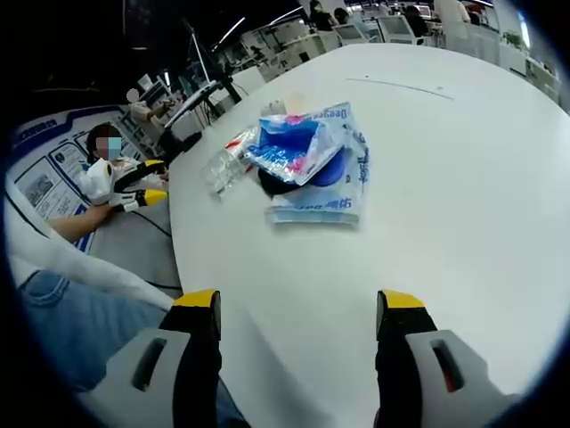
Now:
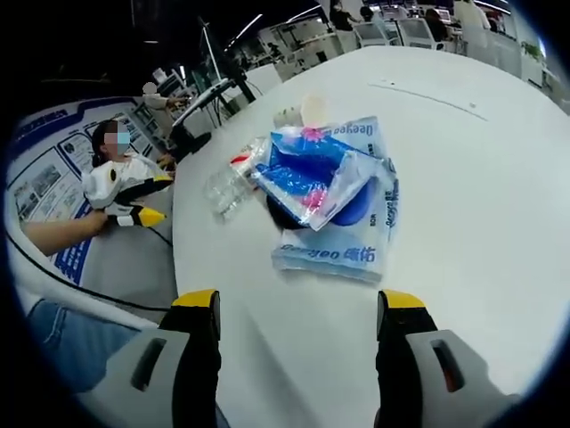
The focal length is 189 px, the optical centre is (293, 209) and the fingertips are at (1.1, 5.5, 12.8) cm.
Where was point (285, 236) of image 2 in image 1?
[275, 200]
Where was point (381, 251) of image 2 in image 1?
[356, 200]
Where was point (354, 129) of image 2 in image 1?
[331, 114]
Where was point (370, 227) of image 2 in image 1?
[345, 184]
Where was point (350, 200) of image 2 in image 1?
[327, 162]
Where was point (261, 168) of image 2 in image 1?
[252, 148]
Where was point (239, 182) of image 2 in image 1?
[233, 164]
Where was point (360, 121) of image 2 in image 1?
[335, 107]
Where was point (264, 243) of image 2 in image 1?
[258, 209]
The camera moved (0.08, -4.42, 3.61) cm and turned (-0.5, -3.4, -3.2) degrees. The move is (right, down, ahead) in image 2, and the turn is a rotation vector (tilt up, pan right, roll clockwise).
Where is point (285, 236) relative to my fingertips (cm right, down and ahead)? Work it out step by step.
Match in image 1: (275, 200)
Lens distortion: small
Without the rotation = (275, 200) rotated by (0.5, 3.4, 3.2) degrees = (287, 198)
Disparity in y = 198 − 236 = -38 px
Pixels from centre = 198 − 209 = -11 px
Depth = (focal length × move down − pixels from centre × move ahead) / disparity = (189 × (-4.42) − (-11) × 3.61) / (-38) = (-835.38 − (-39.71)) / (-38) = -795.67 / (-38) = 20.9 cm
Right of the camera ≈ -1.0 cm
Down from the camera ≈ 3.1 cm
From the fingertips = (right, down, depth) − fingertips = (-1.0, 3.1, 20.9) − (1.1, 5.5, 12.8) = (-2.1, -2.4, 8.1) cm
Between the fingers? no
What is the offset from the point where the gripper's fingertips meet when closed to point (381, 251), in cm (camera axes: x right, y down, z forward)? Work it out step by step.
Match in image 1: (356, 200)
Lens distortion: too large to triangulate
Depth ≈ 14.8 cm
Right of the camera ≈ 7.6 cm
Down from the camera ≈ 3.7 cm
From the fingertips = (right, down, depth) − fingertips = (7.6, 3.7, 14.8) − (1.1, 5.5, 12.8) = (6.5, -1.8, 2.0) cm
Between the fingers? no
